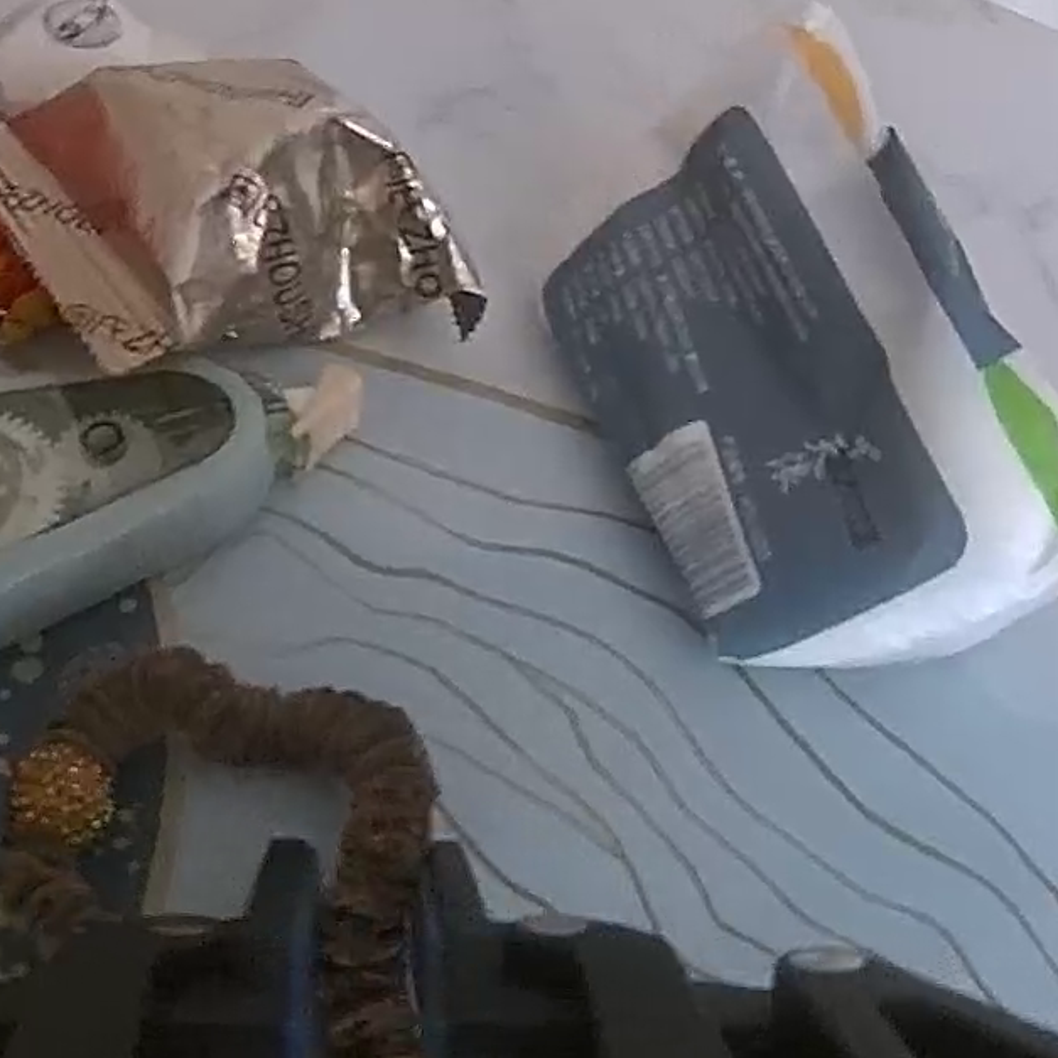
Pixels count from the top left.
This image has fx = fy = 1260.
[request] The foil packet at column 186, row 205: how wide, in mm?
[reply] 78 millimeters
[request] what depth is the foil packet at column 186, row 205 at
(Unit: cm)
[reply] 20.2 centimeters
